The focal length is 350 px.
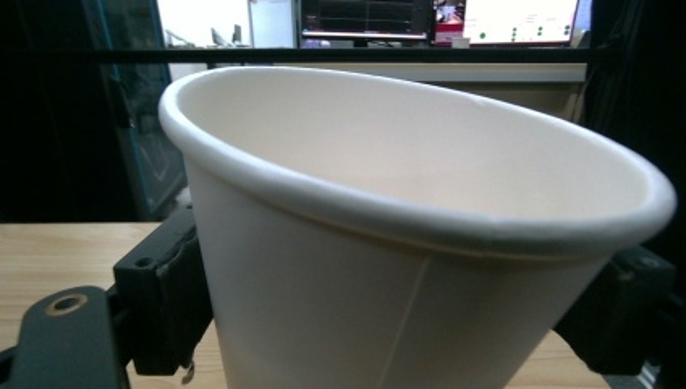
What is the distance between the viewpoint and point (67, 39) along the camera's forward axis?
3.789ft

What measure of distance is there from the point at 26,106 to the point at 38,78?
9.5cm

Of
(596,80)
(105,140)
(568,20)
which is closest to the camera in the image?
(596,80)

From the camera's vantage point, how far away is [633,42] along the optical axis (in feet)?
3.138

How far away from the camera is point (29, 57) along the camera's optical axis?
105.0cm

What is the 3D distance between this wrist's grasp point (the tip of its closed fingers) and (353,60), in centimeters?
97.5

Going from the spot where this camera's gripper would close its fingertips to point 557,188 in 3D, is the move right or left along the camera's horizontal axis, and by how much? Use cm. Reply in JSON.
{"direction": "right", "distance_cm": 4.0}

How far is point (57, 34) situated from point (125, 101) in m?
0.280

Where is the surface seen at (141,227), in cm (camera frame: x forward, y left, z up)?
(35.3, 20.2, -3.4)

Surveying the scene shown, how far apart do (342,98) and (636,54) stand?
4.044 ft

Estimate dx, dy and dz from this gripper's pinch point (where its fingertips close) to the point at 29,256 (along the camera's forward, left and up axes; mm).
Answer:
(196, 284, -49)

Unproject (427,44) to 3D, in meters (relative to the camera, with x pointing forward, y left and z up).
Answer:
(1.723, -0.425, 0.736)

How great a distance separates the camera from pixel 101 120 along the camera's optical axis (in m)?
1.249

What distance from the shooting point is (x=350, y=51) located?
995mm

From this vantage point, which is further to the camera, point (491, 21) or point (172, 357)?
point (491, 21)

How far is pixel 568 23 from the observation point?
1556 millimetres

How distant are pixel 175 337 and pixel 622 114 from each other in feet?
4.283

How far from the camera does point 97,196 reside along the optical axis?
1299mm

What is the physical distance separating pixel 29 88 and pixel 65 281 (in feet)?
3.874

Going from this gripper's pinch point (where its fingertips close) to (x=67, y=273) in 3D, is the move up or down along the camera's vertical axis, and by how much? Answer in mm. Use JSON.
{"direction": "down", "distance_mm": 58}

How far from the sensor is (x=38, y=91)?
110.2 cm

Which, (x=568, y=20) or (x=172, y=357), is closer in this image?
(x=172, y=357)

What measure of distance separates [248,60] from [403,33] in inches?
38.07

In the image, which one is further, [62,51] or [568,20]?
[568,20]

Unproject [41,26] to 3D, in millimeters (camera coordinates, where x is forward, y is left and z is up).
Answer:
(1085, 932, 520)

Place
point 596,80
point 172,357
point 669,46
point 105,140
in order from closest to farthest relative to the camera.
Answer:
point 172,357 → point 669,46 → point 596,80 → point 105,140

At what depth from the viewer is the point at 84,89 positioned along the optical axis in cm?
119.5
